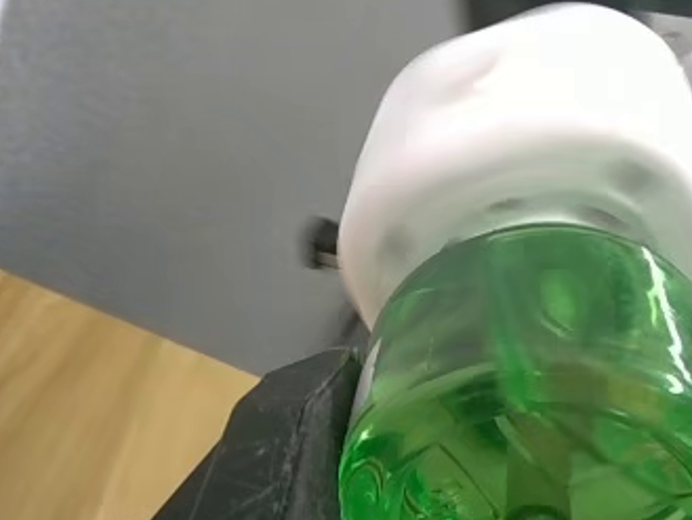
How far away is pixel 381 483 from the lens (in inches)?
3.32

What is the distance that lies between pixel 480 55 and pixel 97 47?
0.697m

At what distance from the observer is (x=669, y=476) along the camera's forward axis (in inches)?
3.06

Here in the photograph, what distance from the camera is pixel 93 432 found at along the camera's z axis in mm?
495

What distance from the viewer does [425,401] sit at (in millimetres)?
79

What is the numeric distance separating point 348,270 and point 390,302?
0.017 m

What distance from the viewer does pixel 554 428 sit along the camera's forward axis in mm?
78

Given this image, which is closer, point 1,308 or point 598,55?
point 598,55

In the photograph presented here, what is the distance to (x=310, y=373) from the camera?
0.089m

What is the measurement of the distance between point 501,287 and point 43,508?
40.2 cm

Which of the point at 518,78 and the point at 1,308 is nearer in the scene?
the point at 518,78

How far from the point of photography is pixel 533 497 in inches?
3.28

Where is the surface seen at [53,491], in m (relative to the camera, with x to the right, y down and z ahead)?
(-0.147, 0.118, 0.446)

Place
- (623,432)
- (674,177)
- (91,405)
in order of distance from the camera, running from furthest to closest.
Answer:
1. (91,405)
2. (674,177)
3. (623,432)

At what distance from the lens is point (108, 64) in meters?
0.767

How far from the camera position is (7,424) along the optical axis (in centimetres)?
47.5

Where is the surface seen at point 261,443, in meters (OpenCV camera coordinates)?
(-0.007, 0.016, 0.077)

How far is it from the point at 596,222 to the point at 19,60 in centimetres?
74.6

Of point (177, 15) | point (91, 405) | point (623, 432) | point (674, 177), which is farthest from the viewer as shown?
point (177, 15)

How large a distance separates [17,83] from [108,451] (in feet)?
1.353

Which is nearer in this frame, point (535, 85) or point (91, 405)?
point (535, 85)

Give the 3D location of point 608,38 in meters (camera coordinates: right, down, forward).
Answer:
(0.041, -0.035, 0.130)
